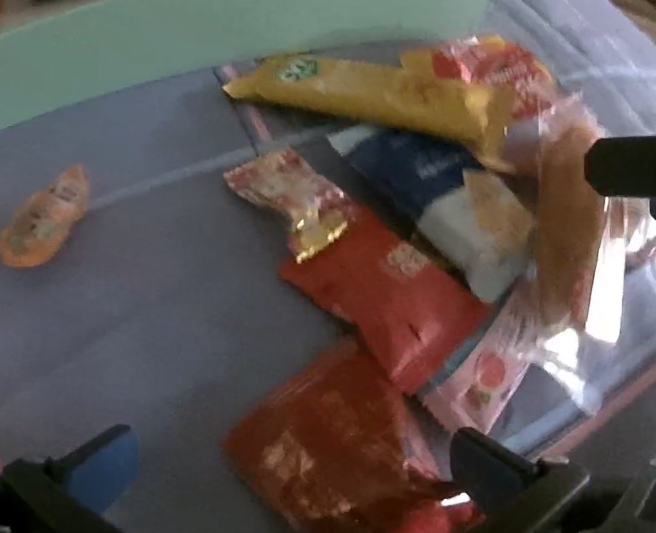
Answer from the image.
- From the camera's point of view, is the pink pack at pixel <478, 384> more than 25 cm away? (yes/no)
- No.
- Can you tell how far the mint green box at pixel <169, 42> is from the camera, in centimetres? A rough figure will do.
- Approx. 22 cm.
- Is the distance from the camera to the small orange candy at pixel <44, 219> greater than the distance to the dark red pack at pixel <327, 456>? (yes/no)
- Yes.
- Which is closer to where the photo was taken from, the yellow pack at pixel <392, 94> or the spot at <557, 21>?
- The yellow pack at pixel <392, 94>.
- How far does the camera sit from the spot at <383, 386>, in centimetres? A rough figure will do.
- Approx. 17 cm.
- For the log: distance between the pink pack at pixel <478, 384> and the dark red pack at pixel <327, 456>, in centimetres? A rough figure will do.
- Approx. 6 cm.
